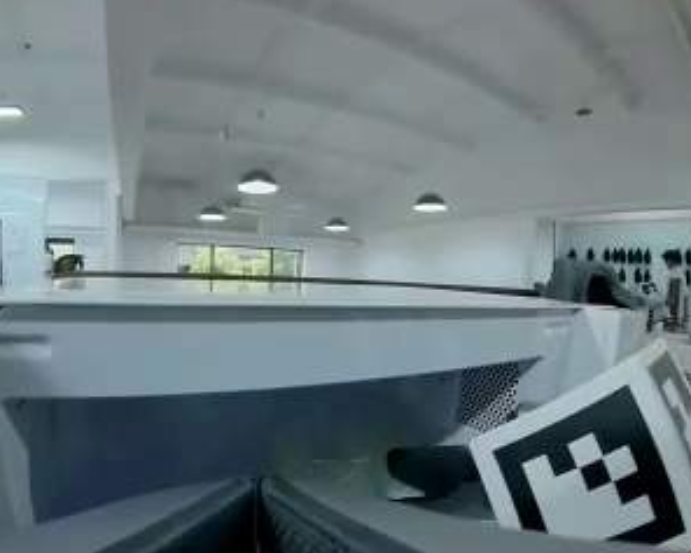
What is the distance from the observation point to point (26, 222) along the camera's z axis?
4.081 m

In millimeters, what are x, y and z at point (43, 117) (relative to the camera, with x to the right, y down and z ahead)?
(-4639, -2734, 4119)

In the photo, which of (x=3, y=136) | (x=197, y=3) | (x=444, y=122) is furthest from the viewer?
(x=444, y=122)

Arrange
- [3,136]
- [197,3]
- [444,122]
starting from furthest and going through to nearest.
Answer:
[444,122] → [3,136] → [197,3]

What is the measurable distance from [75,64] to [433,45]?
4765mm

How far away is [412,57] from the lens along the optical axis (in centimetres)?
457.2

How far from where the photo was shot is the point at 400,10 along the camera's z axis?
12.067 ft

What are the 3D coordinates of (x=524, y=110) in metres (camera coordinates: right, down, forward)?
(3.180, -2.858, 5.896)

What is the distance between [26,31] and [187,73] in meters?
2.188

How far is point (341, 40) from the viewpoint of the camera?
415.1cm

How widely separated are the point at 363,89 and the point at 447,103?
1.487m

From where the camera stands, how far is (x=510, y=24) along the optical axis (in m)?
3.859

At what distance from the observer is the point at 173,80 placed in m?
4.361

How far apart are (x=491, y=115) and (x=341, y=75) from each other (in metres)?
2.851

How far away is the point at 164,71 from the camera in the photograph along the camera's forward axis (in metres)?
4.135

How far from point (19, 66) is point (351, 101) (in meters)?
4.953

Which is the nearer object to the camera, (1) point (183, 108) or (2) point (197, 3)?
(2) point (197, 3)

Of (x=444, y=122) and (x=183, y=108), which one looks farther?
(x=444, y=122)

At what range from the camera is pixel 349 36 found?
160.19 inches

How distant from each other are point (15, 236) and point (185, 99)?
11.493ft

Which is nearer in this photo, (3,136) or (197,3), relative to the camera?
(197,3)

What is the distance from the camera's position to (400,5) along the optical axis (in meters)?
3.599

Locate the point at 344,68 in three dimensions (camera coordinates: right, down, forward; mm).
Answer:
(87, -2927, 4726)
